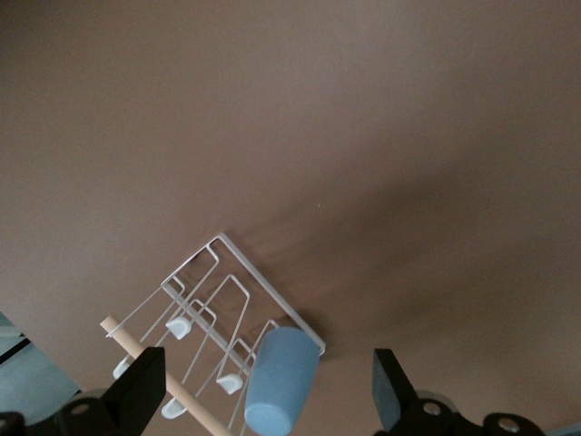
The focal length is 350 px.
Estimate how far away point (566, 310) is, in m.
0.43
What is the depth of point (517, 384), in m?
0.48
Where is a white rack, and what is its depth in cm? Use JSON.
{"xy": [194, 311], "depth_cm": 53.2}
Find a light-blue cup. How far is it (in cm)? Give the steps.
Pixel: (287, 359)
Opposite edges: (251, 373), (308, 390)
Size in the image = √((308 − 251)² + (390 − 373)²) = 59 px
Actual size ≈ 6.8 cm
Depth = focal length × actual size ÷ size in the image = 350 × 6.8 ÷ 59 = 40.3 cm
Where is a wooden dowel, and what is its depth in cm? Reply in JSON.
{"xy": [176, 390], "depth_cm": 35.5}
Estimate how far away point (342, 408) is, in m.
0.55
